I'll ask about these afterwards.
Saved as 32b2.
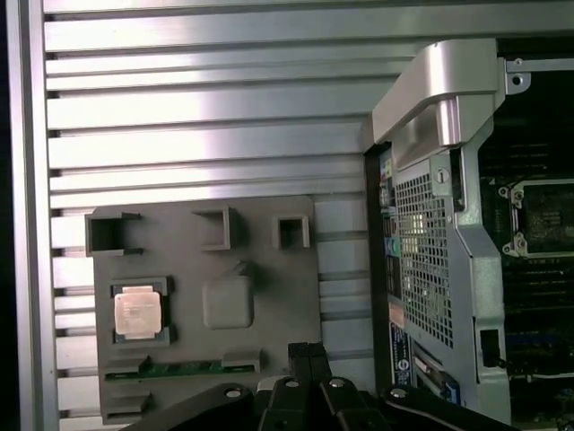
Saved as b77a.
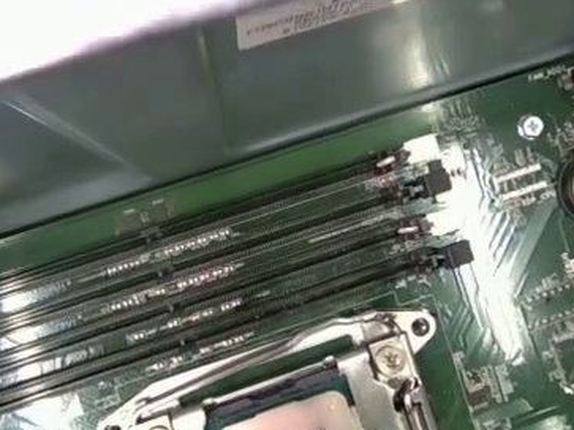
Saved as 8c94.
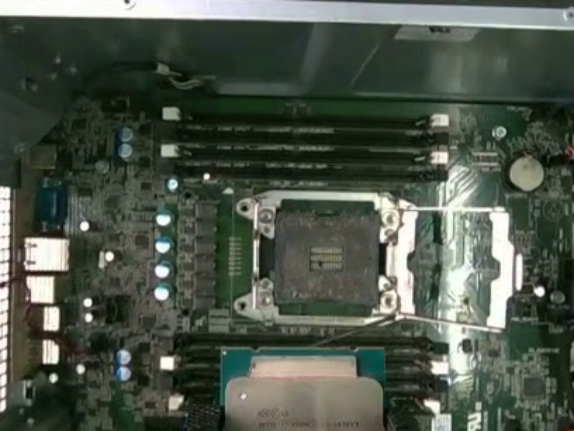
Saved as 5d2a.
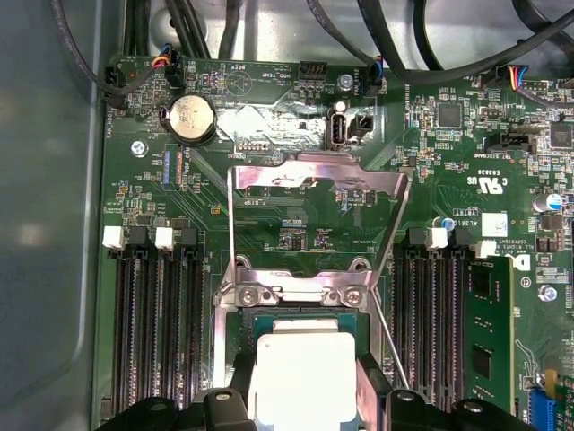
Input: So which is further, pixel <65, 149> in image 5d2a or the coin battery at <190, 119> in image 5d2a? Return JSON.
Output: {"result": "coin battery at <190, 119> in image 5d2a"}
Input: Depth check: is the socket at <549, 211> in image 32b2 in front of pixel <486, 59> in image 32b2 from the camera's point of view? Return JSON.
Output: {"result": false}
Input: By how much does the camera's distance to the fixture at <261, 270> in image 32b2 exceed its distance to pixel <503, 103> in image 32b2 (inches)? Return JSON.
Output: {"result_in": 6}
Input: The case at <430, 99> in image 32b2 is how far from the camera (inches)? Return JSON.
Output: {"result_in": 8}
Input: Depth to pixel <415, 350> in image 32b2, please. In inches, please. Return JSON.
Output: {"result_in": 13}
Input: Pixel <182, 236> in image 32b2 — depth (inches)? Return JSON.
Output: {"result_in": 14}
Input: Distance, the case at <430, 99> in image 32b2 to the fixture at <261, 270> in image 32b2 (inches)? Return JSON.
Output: {"result_in": 9}
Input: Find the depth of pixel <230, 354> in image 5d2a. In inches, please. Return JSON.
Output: {"result_in": 6}
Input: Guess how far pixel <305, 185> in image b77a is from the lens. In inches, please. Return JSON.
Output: {"result_in": 7}
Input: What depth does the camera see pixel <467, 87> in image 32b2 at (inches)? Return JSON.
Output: {"result_in": 8}
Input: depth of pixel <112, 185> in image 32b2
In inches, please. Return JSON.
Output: {"result_in": 14}
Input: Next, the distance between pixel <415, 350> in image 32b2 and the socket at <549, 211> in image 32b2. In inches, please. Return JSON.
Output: {"result_in": 7}
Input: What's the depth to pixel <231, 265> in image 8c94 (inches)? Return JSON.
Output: {"result_in": 12}
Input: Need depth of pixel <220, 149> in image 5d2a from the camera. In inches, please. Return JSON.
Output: {"result_in": 6}
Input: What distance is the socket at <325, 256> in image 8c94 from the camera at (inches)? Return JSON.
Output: {"result_in": 13}
